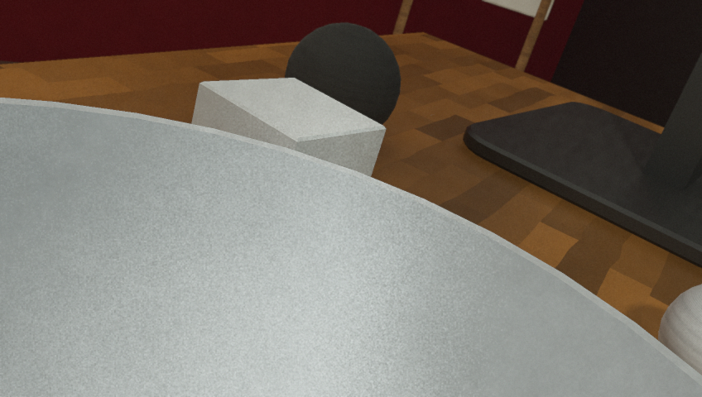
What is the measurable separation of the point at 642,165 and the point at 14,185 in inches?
15.30

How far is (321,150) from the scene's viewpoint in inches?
7.24

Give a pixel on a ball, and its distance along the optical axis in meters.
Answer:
(348,68), 0.314 meters

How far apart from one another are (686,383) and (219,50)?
0.373 meters

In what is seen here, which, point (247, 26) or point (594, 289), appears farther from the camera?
point (247, 26)

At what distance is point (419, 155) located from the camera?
1.199 ft

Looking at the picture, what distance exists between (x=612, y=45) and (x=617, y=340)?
12.968 feet

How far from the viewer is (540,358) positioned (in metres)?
0.135

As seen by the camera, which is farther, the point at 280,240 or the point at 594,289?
the point at 594,289

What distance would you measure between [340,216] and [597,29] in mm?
4010

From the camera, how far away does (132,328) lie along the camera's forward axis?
148 millimetres

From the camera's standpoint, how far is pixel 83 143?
0.144 m

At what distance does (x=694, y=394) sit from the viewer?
0.114 meters

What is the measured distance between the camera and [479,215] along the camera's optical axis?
12.44 inches

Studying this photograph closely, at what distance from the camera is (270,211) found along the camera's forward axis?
15.5 cm

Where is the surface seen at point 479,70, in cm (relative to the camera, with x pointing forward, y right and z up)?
(61.0, 11.2, 11.2)

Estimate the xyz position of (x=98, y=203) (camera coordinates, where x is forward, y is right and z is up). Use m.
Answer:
(0.148, -0.053, -0.001)

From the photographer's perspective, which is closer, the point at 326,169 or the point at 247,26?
the point at 326,169
